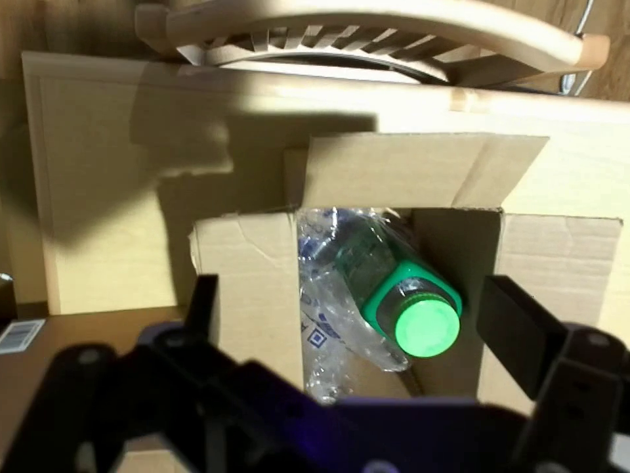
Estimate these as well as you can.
width of the round green screw cap? No need to be exact.
=> Around 6 centimetres
open gripper how much for the green bottle? No need to be exact.
=> Around 8 centimetres
